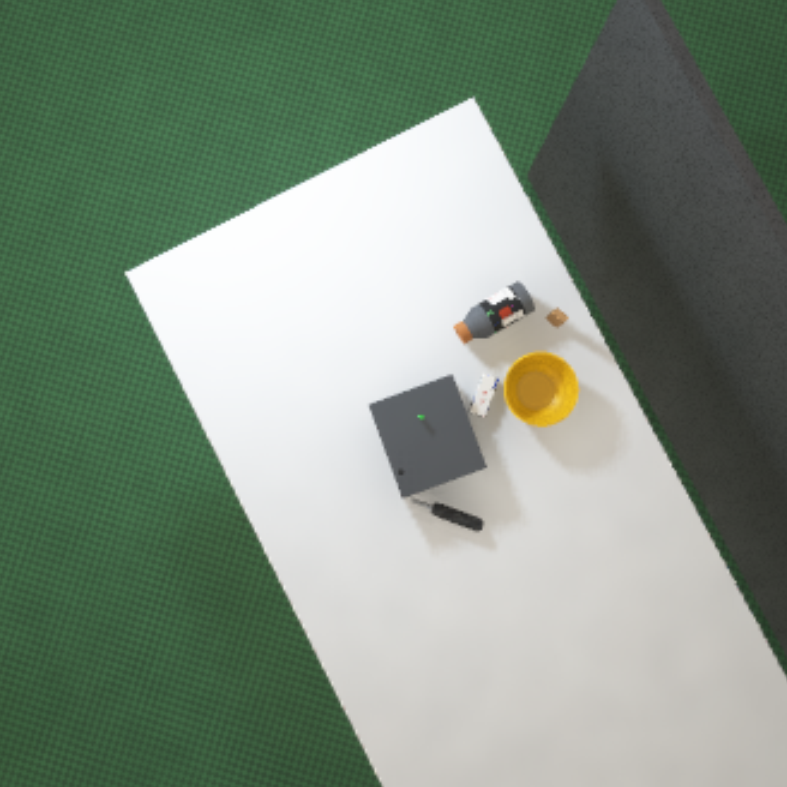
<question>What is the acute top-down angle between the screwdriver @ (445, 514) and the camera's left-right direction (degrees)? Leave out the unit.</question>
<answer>20</answer>
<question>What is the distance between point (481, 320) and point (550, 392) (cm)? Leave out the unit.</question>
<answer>14.6</answer>
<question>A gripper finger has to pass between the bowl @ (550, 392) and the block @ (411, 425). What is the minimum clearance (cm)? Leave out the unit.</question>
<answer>5.5</answer>
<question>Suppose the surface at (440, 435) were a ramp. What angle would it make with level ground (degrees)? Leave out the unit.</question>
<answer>0</answer>
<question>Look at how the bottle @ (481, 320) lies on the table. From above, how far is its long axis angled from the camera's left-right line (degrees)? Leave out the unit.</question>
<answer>30</answer>
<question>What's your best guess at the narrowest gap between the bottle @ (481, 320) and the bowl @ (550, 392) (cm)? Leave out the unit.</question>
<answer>4.8</answer>
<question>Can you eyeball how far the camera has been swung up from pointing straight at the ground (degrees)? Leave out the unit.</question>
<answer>3</answer>
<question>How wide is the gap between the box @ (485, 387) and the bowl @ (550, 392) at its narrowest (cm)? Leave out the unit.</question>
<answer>1.2</answer>
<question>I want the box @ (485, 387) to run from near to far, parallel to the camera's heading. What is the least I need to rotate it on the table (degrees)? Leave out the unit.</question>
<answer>22</answer>
